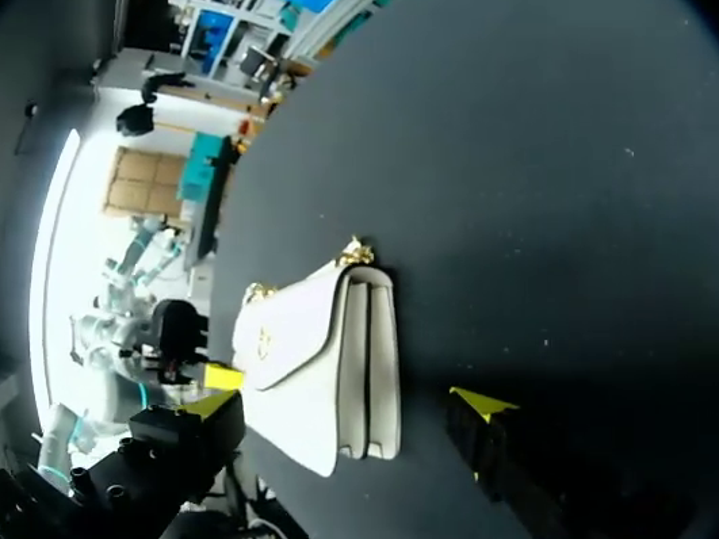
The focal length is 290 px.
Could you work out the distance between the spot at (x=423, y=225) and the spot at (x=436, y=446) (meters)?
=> 0.141 m
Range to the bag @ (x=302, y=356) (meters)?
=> 0.174 m
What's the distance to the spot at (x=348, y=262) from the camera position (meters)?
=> 0.209 m
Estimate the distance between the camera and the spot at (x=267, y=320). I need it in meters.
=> 0.235 m
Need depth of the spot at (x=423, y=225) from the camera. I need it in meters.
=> 0.186 m
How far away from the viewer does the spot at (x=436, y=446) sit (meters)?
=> 0.144 m
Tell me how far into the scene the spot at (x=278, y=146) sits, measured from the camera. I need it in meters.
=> 0.470 m
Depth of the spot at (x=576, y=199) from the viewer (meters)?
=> 0.108 m
